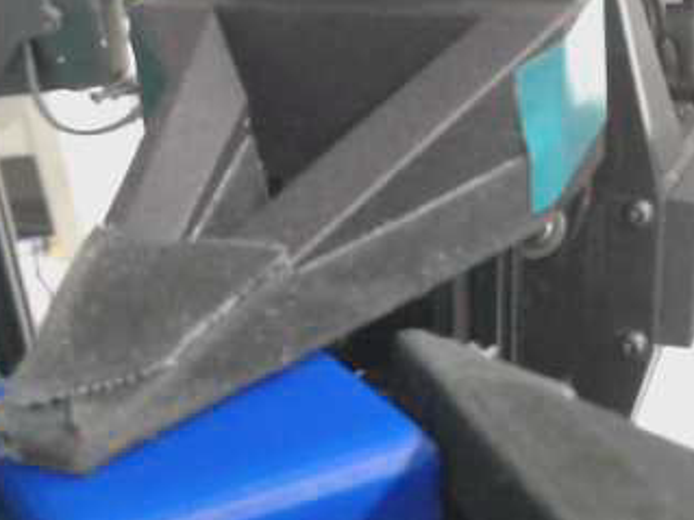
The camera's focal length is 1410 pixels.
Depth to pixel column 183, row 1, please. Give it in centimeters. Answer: 19.9 cm
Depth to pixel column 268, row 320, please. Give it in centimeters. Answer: 14.8 cm
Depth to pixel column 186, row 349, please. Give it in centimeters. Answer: 13.7 cm
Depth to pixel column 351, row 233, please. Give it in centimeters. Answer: 15.9 cm
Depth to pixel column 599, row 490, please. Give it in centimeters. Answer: 10.2 cm
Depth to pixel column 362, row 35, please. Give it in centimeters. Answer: 18.9 cm
